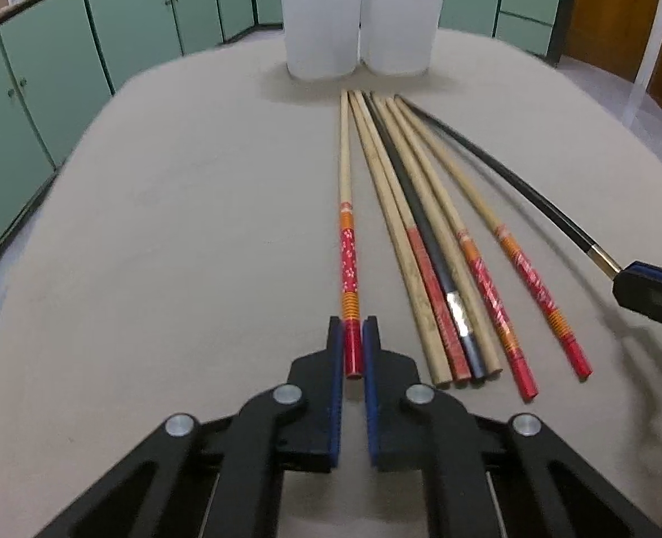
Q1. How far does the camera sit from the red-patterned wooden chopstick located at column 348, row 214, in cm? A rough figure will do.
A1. 17 cm

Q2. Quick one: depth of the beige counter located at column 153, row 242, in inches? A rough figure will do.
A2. 7 in

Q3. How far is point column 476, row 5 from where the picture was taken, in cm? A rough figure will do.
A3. 149 cm

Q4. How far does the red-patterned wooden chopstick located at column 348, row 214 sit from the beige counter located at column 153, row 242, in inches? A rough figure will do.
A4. 4 in

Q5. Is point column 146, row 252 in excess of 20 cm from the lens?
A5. no

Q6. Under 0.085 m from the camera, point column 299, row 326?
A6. no

